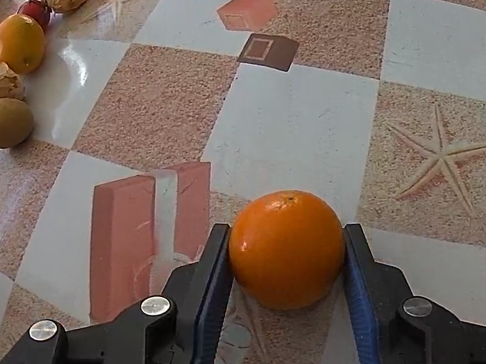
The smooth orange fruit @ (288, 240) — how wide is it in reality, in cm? 3.3 cm
